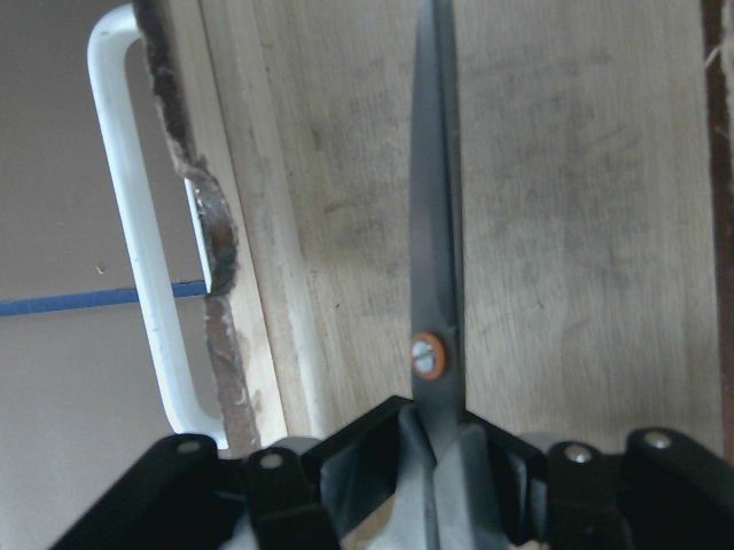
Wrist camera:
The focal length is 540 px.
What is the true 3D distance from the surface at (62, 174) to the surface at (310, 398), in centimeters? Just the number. 24.3
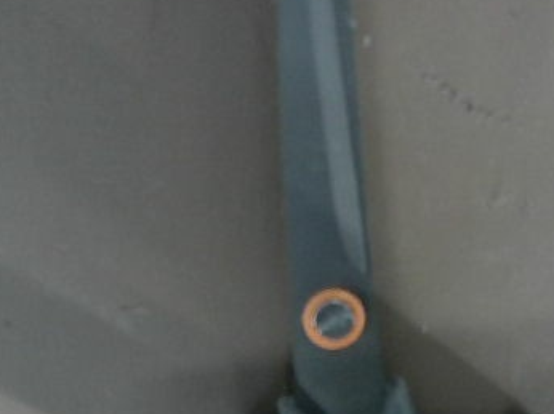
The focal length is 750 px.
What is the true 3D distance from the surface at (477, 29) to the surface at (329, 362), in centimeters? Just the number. 6.1
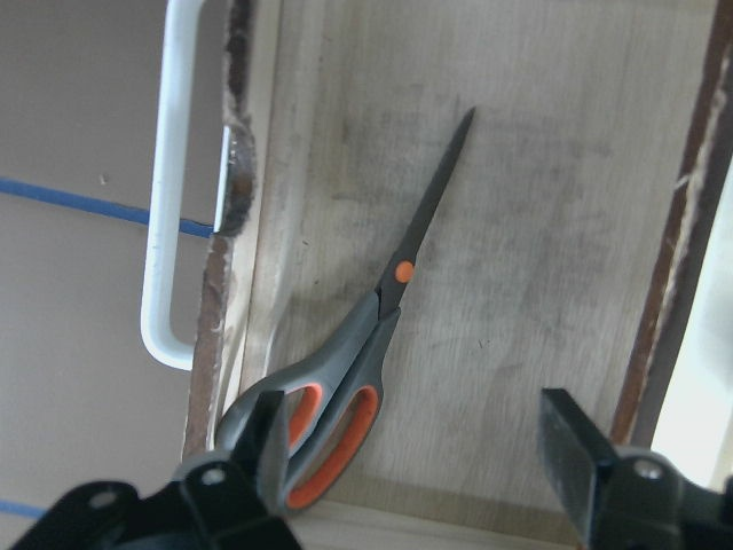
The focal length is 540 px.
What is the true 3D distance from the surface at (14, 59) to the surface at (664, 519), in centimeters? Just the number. 42.7
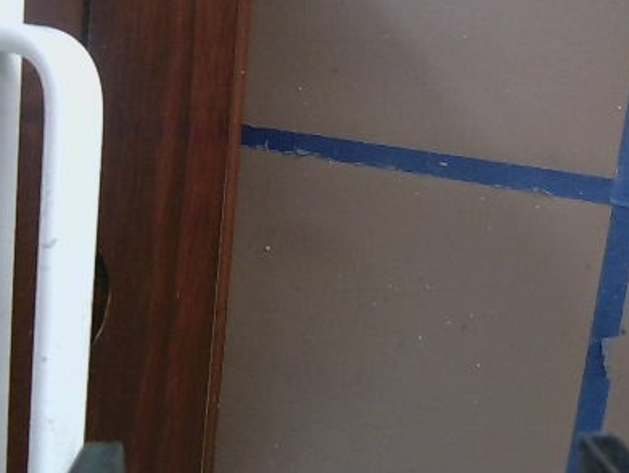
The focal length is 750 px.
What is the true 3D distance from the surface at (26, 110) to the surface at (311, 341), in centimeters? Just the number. 17.3
